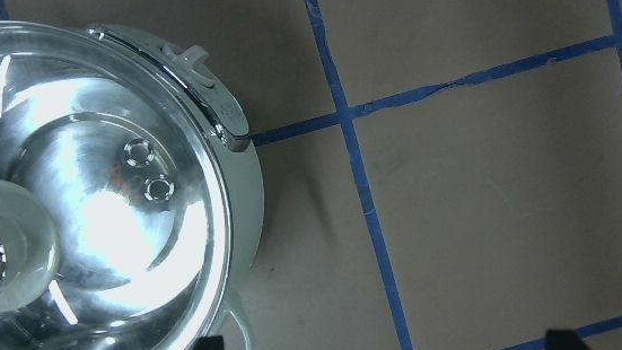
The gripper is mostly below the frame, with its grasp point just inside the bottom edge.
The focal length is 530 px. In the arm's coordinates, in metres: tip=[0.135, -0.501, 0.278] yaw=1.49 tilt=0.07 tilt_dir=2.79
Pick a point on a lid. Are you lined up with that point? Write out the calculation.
Lid: pixel (117, 234)
Where the gripper would land: (351, 209)
Gap right in the picture ≈ -0.176 m
Gap up in the picture ≈ -0.008 m
Picture right, in the arm's axes = (cos(yaw), sin(yaw)) = (cos(1.49), sin(1.49)) = (0.081, 0.997)
Picture up, in the arm's axes = (-sin(yaw), cos(yaw)) = (-0.997, 0.081)
Move = gap right * picture right + gap up * picture up = -0.176 * (0.081, 0.997) + (-0.008) * (-0.997, 0.081) = (-0.006, -0.176) m
New position = tip + move = (0.135, -0.501) + (-0.006, -0.176) = (0.129, -0.677) m
Distance to move = sqrt((-0.006)^2 + (-0.176)^2) = 0.176 m
Lined up (within 0.02 m)? 0.176 >= 0.02, so no
